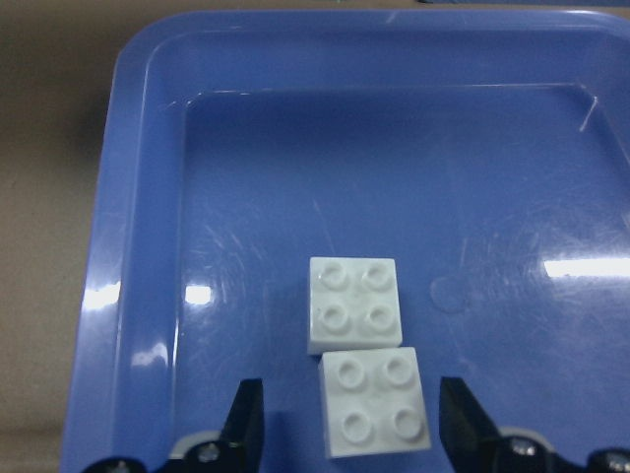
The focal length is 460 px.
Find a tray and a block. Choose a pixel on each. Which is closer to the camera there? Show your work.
Tray: at (451, 143), depth ≈ 22.7 cm
Block: at (355, 309), depth ≈ 16.4 cm
Comparison: 16.4 < 22.7
Answer: block
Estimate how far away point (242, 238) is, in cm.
19.6
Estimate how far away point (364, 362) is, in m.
0.156
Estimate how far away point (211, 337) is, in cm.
17.5
